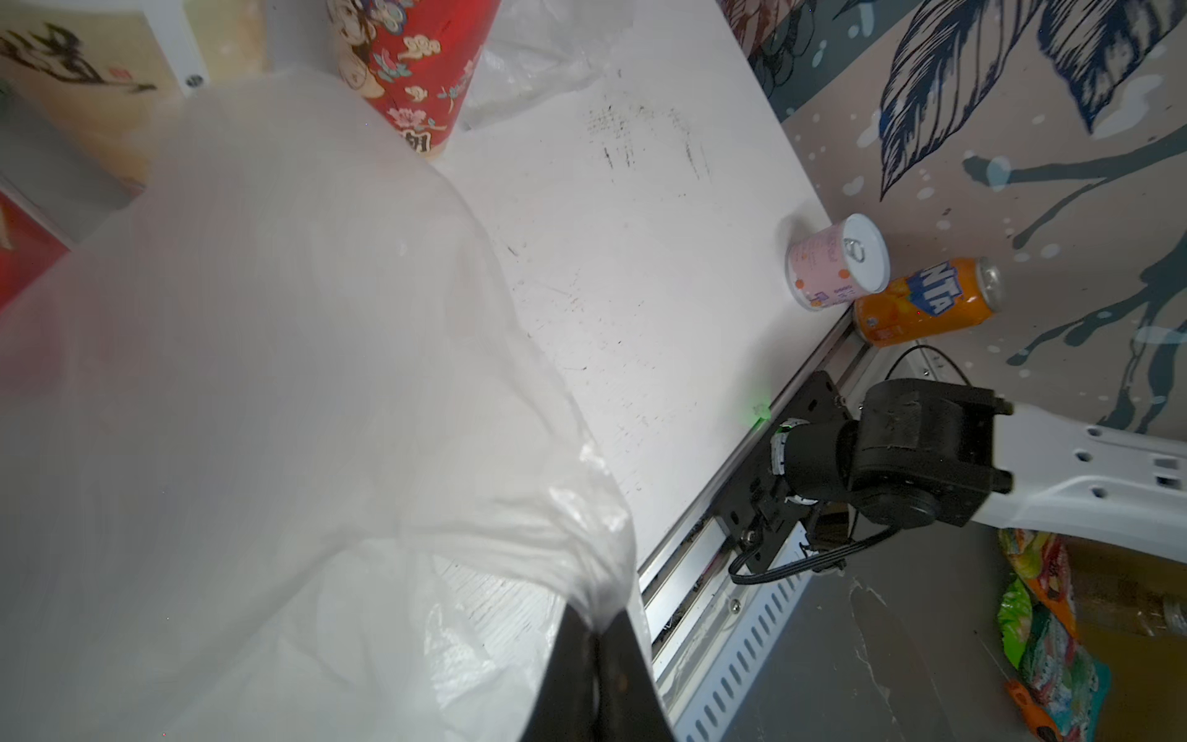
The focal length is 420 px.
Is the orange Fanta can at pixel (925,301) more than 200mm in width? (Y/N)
N

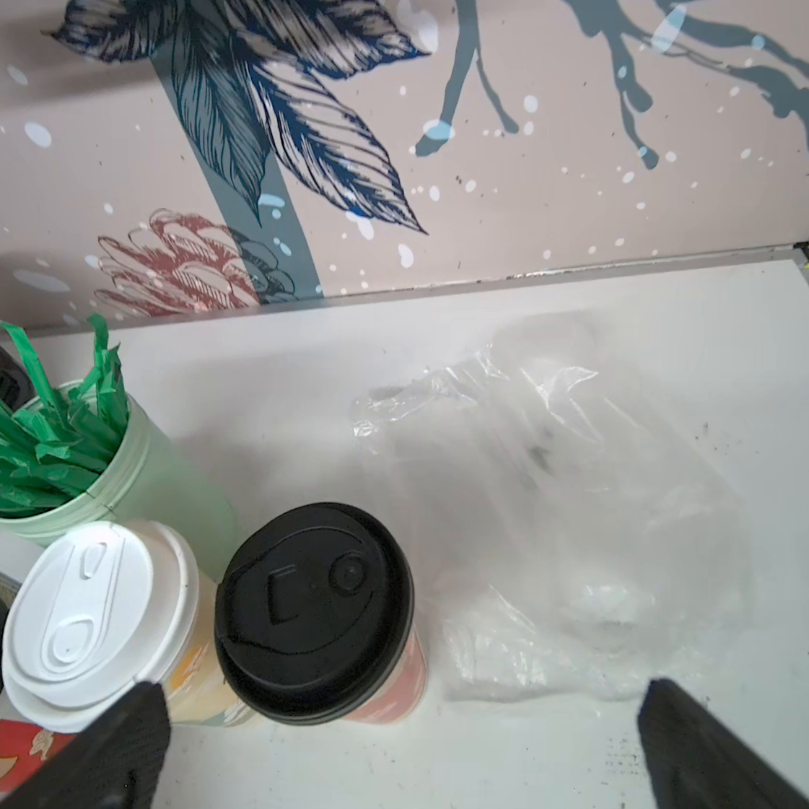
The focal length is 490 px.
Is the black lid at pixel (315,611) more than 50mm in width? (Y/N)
Y

